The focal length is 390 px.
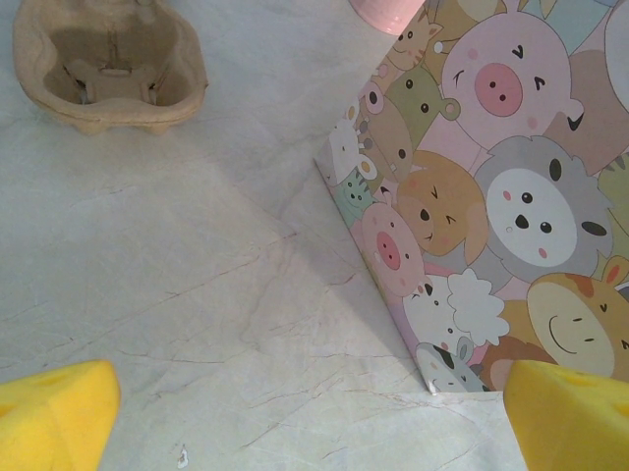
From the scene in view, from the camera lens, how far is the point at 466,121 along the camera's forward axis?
0.193 m

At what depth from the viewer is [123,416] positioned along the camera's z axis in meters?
0.207

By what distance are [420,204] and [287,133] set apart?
0.143 m

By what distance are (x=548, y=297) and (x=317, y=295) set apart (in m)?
0.146

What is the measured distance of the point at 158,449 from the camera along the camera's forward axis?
0.679 feet

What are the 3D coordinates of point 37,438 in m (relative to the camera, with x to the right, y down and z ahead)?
(-0.048, 0.036, 0.068)

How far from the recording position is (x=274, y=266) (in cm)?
27.5

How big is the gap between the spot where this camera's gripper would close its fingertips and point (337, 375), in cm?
18.0

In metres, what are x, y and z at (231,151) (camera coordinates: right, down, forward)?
(-0.060, -0.066, 0.298)

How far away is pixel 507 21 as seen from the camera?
0.160 metres

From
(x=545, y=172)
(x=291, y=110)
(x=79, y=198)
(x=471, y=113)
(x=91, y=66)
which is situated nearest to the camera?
(x=545, y=172)

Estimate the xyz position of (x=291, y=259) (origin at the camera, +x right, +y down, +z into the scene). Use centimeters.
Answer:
(-1.3, 1.7, 28.3)

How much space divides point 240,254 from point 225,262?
1.2 cm

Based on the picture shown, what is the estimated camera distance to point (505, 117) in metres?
0.174

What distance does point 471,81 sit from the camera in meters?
0.182

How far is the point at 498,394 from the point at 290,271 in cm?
19.5

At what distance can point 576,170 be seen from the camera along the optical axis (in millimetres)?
154

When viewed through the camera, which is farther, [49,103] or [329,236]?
[329,236]

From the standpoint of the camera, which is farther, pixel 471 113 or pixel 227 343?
pixel 227 343

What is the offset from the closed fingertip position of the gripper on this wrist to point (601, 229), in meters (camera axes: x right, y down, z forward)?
(0.117, -0.038, 0.061)

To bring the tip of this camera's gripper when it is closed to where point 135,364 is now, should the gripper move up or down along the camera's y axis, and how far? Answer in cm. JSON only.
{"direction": "down", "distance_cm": 3.8}

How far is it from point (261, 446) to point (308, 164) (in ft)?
0.690

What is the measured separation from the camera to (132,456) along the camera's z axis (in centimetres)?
20.2

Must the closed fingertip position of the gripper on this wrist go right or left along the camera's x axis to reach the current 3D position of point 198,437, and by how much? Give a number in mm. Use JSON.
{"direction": "left", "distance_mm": 63}

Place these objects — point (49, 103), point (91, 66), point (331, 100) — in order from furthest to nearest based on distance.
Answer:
point (331, 100), point (91, 66), point (49, 103)

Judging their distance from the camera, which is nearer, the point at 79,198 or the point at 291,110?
the point at 79,198

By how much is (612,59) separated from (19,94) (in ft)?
1.057
